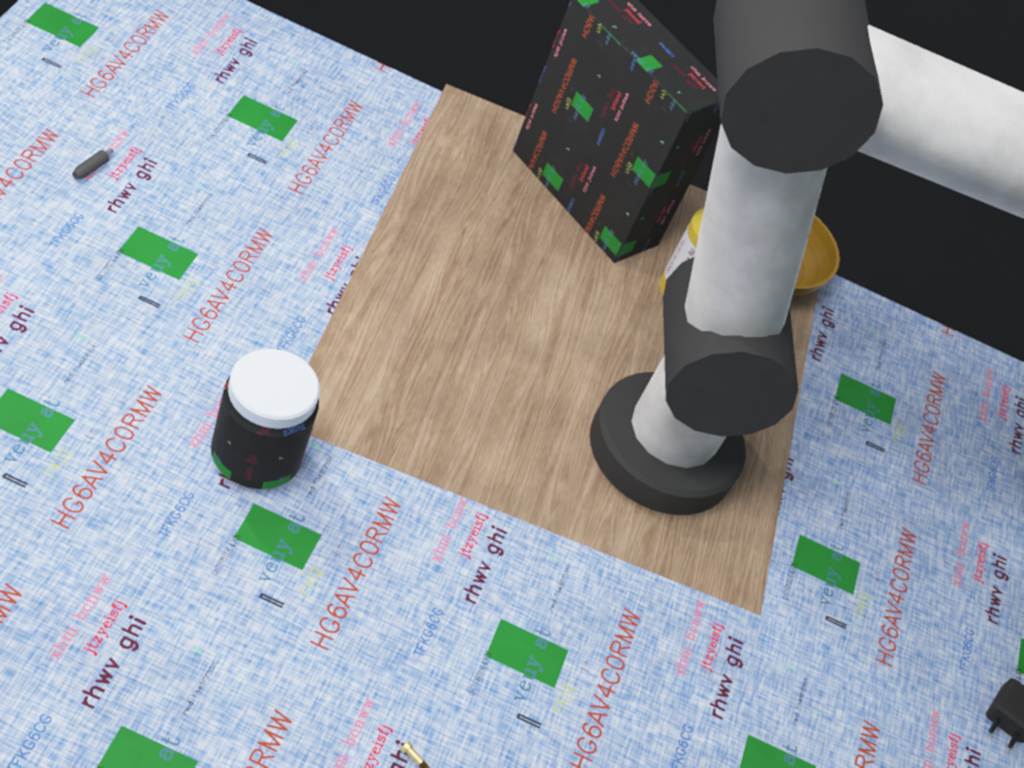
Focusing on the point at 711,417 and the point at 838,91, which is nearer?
the point at 838,91

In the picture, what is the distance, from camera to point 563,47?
1462 mm

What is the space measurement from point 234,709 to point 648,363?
0.532 meters

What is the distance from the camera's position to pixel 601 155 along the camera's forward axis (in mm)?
1473

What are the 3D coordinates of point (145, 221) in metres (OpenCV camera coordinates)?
(-0.327, -0.145, 1.372)

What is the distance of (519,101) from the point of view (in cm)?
260.8

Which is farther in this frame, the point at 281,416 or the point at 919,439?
the point at 919,439

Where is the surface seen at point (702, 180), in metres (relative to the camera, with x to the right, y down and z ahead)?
(0.324, -0.346, 2.616)

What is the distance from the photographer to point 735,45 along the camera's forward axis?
101.0cm

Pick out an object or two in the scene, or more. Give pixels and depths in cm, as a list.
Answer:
- plug (92, 164): 138.2 cm
- charger (1008, 711): 127.7 cm

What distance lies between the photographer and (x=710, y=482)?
1.323 metres

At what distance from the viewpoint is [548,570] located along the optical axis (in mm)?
1260

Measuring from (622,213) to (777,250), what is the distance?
36.8 cm

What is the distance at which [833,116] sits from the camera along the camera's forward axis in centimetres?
100.6

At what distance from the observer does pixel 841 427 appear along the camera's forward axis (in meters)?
1.461

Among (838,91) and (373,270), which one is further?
(373,270)

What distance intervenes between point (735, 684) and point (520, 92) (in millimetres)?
1575

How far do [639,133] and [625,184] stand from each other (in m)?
0.058
